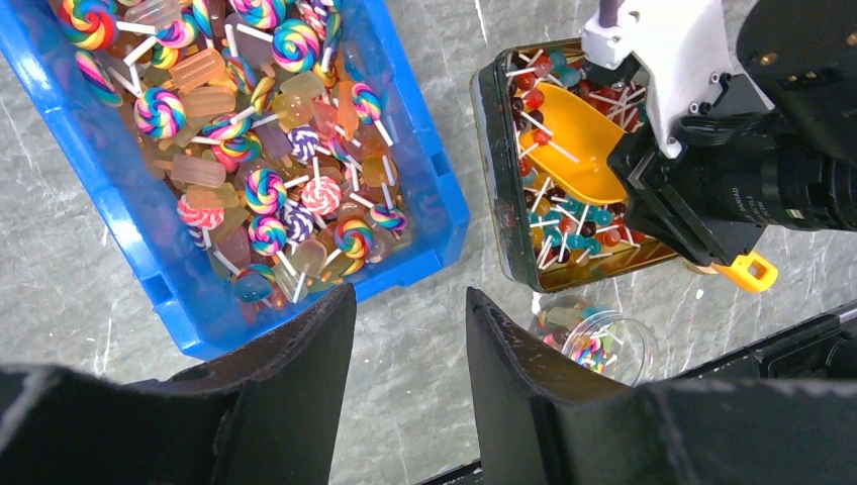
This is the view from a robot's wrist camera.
Report fingertip-to-blue plastic bin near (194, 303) range.
a: 0.06 meters
b: 0.12 meters
c: 0.23 meters
d: 0.44 meters
=> b
